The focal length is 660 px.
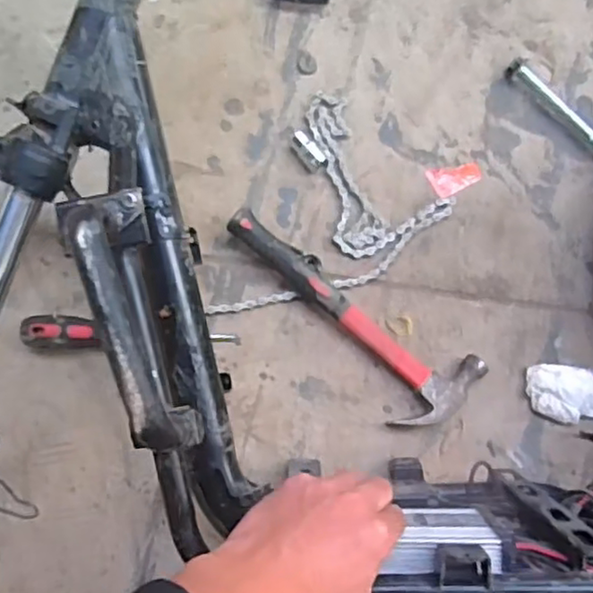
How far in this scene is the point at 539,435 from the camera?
0.647 m

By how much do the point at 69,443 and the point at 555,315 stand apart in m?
0.491

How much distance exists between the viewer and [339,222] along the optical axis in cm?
66.6

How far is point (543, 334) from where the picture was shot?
0.671m

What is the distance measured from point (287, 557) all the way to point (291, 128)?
1.494 feet

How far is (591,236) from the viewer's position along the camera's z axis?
689mm

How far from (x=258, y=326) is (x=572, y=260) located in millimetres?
320

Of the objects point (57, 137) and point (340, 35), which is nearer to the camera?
point (57, 137)

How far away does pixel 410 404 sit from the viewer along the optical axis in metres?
0.639

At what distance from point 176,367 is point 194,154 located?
0.261m

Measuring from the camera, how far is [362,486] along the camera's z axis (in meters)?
0.394

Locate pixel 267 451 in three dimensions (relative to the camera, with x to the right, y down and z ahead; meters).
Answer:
(-0.028, 0.149, 0.614)

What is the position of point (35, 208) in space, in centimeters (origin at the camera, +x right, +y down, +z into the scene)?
(-17.6, -5.8, 43.4)

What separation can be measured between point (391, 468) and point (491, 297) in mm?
198

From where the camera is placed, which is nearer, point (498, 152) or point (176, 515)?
point (176, 515)

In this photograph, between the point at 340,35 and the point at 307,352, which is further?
the point at 340,35

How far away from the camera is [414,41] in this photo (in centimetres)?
71.8

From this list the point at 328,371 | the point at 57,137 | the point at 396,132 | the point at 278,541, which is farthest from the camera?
the point at 396,132

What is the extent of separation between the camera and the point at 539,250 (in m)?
0.683

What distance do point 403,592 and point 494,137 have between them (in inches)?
19.16

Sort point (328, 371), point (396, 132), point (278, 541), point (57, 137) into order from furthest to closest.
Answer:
point (396, 132), point (328, 371), point (57, 137), point (278, 541)

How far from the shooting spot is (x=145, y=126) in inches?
19.43

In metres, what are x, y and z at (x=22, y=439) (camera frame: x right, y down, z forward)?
(-0.257, 0.135, 0.590)
